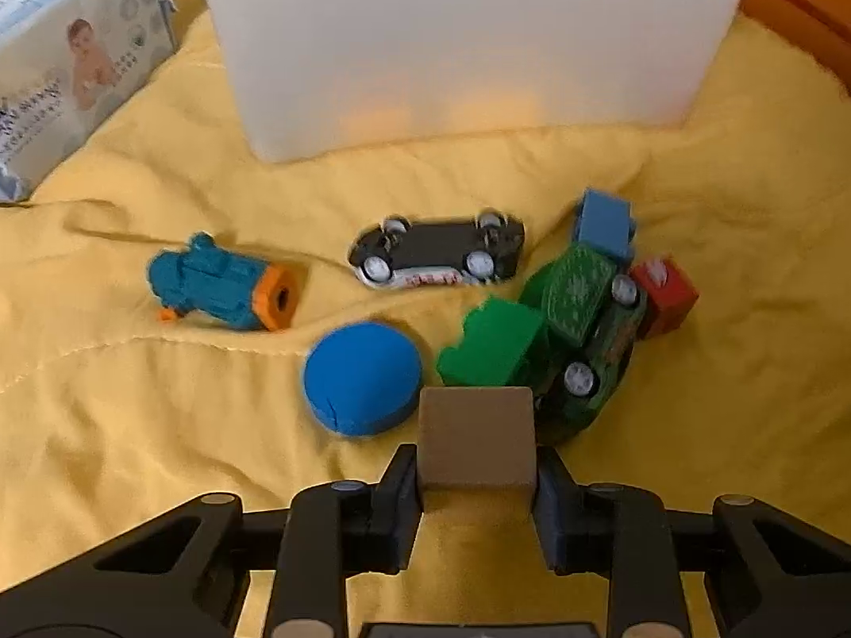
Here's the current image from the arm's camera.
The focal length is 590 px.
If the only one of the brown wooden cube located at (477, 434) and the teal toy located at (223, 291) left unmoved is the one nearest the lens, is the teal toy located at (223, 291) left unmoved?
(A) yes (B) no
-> B
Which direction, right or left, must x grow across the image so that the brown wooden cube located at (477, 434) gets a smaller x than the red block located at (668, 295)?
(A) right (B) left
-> A
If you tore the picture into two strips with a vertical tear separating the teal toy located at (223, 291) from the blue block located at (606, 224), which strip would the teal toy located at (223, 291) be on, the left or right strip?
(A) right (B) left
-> B
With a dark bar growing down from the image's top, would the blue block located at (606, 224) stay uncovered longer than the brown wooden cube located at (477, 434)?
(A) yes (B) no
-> B
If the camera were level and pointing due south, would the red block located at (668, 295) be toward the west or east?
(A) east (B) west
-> B
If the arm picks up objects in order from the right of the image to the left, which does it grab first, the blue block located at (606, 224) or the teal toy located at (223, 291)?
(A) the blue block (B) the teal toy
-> A
